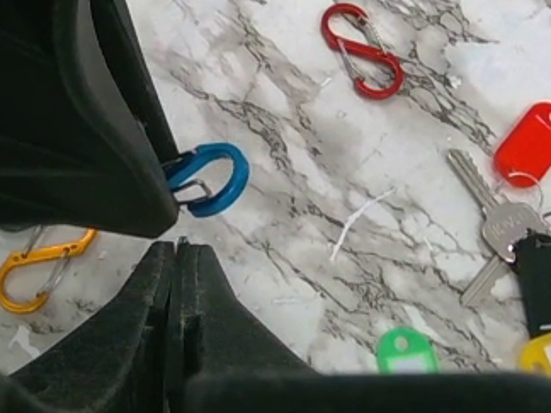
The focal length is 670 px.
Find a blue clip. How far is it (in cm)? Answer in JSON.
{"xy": [181, 170], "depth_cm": 18.4}
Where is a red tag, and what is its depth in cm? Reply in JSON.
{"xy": [539, 136], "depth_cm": 29.1}
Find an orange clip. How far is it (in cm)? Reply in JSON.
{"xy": [60, 254], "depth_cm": 26.4}
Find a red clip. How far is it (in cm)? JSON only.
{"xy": [373, 51], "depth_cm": 29.9}
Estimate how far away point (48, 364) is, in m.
0.08
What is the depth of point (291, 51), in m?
0.30
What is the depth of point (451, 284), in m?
0.27
